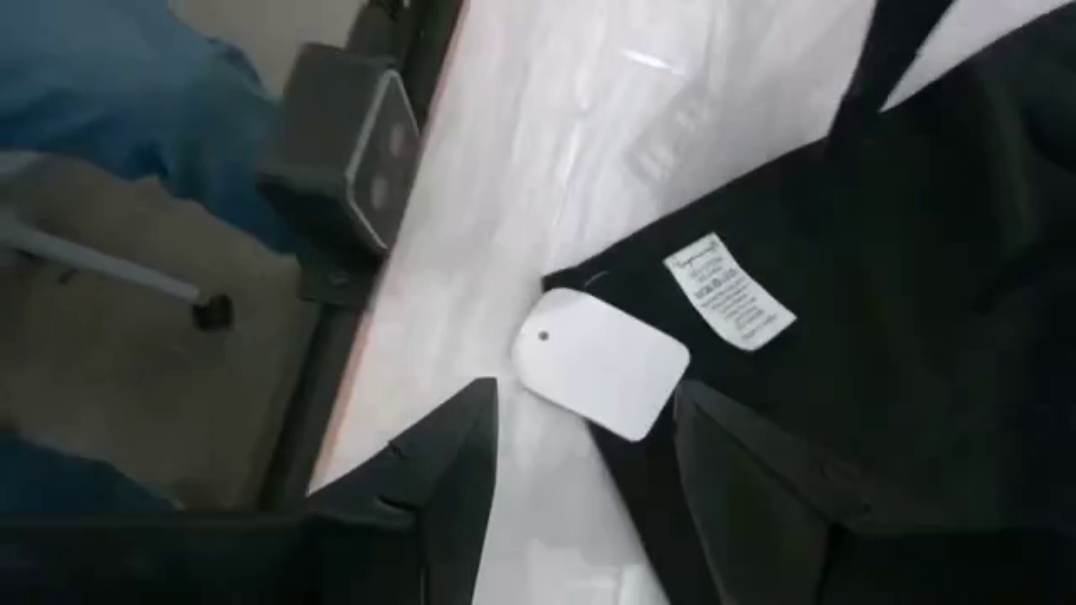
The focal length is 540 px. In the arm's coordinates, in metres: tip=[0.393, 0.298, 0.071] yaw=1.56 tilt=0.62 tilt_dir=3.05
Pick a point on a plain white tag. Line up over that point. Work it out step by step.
Plain white tag: pixel (597, 360)
Where the gripper would land: (560, 417)
Offset right in the image ≈ 0.014 m
Offset up in the image ≈ 0.019 m
Image right, in the arm's axes = (cos(yaw), sin(yaw)) = (cos(1.56), sin(1.56)) = (0.011, 1.000)
Image up, in the arm's axes = (-sin(yaw), cos(yaw)) = (-1.000, 0.011)
Move = offset right × image right + offset up × image up = 0.014 × (0.011, 1.000) + 0.019 × (-1.000, 0.011) = (-0.019, 0.014) m
New position = tip + move = (0.393, 0.298) + (-0.019, 0.014) = (0.374, 0.312) m
Distance to move = √((-0.019)² + 0.014²) = 0.024 m
Lined up before the move (within 0.02 m)? 0.024 ≥ 0.02, so no
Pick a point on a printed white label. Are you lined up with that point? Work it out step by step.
Printed white label: pixel (732, 291)
Where the gripper would land: (560, 417)
Offset right in the image ≈ 0.065 m
Offset up in the image ≈ 0.046 m
Image right, in the arm's axes = (cos(yaw), sin(yaw)) = (cos(1.56), sin(1.56)) = (0.011, 1.000)
Image up, in the arm's axes = (-sin(yaw), cos(yaw)) = (-1.000, 0.011)
Move = offset right × image right + offset up × image up = 0.065 × (0.011, 1.000) + 0.046 × (-1.000, 0.011) = (-0.045, 0.066) m
New position = tip + move = (0.393, 0.298) + (-0.045, 0.066) = (0.348, 0.364) m
Distance to move = √((-0.045)² + 0.066²) = 0.080 m
Lined up (within 0.02 m)? 0.080 ≥ 0.02, so no
